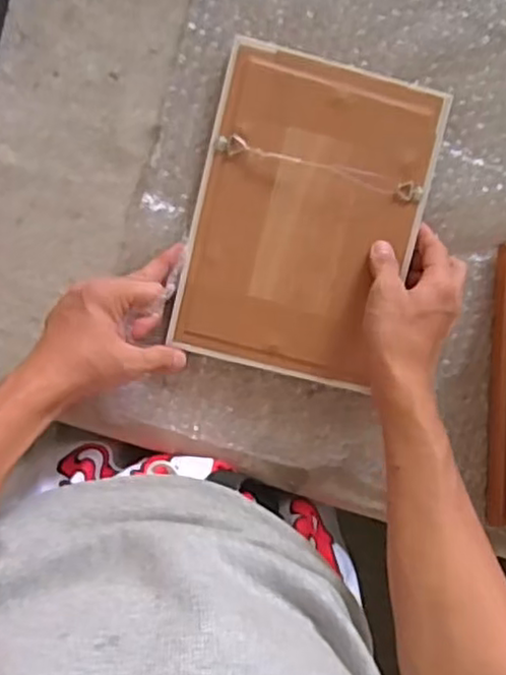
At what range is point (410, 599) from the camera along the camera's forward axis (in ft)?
1.32

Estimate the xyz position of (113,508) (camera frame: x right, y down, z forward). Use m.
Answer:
(-0.088, 0.109, 0.440)

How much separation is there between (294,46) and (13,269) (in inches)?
10.58

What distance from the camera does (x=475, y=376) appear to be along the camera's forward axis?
567 mm

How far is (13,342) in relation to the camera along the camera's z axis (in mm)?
546

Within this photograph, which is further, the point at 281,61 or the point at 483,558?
the point at 281,61

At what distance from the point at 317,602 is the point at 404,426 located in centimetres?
12.6

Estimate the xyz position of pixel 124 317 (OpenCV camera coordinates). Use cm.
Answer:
(-8.8, -1.2, 49.4)

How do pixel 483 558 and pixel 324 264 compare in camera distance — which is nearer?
pixel 483 558

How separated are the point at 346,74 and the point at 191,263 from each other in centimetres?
18.0

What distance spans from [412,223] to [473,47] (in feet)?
0.46

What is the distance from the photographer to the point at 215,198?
21.12 inches

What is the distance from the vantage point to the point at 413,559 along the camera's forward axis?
41.2 centimetres

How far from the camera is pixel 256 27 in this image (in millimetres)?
547

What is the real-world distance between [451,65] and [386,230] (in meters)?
0.14

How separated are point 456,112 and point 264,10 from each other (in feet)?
0.53

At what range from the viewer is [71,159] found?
54.8cm

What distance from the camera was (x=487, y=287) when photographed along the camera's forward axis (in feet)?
1.84

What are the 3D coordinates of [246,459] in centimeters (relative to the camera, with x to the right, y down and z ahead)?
(-0.5, 10.0, 56.0)

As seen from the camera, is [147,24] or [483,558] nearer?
[483,558]

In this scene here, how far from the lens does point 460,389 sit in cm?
56.4
